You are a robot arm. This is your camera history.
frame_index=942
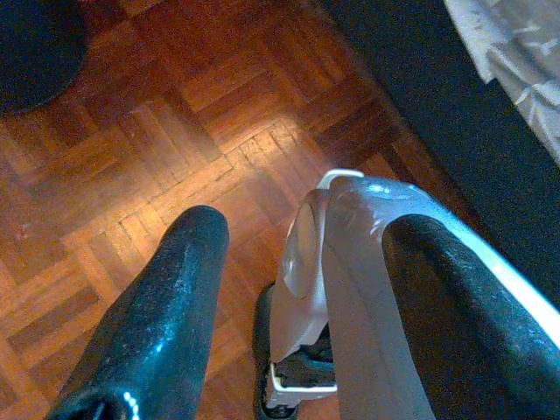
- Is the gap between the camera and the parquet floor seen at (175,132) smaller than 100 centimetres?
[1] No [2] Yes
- 2
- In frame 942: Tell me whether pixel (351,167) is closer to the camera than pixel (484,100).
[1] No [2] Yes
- 1
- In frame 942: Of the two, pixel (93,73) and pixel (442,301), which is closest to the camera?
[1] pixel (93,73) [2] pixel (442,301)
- 2
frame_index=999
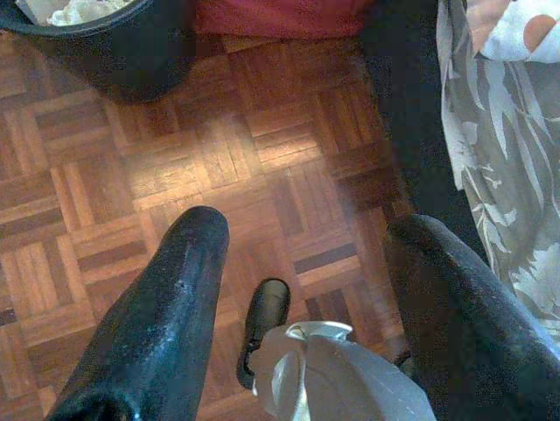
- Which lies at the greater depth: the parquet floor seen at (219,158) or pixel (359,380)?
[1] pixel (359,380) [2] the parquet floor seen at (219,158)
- 2
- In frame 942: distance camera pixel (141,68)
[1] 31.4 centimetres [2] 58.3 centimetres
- 2
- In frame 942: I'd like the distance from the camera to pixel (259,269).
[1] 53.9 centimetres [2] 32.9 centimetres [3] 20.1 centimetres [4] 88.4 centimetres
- 1
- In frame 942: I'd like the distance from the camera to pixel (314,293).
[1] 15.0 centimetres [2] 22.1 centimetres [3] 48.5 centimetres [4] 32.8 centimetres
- 2
